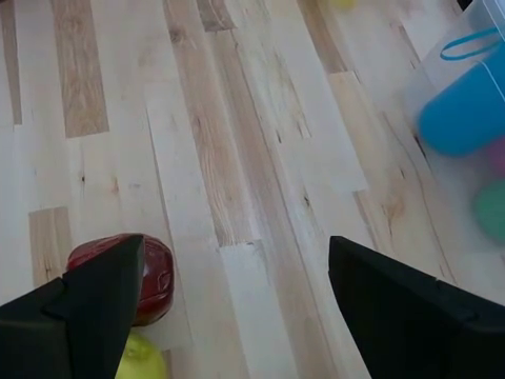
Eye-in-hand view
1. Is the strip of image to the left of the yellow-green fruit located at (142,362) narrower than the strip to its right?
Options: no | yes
yes
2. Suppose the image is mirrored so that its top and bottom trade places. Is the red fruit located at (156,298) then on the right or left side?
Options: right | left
left
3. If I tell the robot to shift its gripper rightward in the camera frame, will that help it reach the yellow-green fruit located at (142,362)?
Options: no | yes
no
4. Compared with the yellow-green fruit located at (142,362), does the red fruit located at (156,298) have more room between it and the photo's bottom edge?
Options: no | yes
yes
